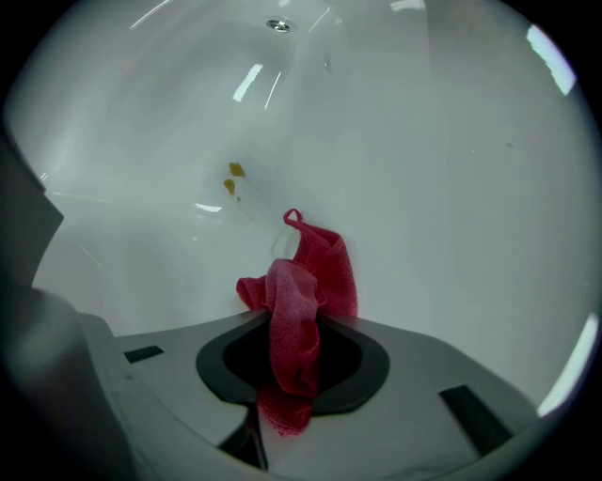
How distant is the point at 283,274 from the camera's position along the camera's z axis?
97mm

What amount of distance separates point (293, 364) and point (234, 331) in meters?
0.04

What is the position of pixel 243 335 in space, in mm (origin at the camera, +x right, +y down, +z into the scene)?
(-29, 50, 62)

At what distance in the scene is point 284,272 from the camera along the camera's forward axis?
9.8 cm

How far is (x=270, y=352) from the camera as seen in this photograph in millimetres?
77

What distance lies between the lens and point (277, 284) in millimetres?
96

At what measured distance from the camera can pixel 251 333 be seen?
0.07 meters

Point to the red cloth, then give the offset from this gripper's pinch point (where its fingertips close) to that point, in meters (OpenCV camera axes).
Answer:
(299,302), offset (0.007, -0.013, -0.020)

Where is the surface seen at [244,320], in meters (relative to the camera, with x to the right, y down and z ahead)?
(-0.034, 0.050, 0.077)

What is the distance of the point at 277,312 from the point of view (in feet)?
0.28

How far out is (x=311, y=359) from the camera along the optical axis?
7.4 centimetres

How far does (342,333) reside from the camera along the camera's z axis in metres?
0.07
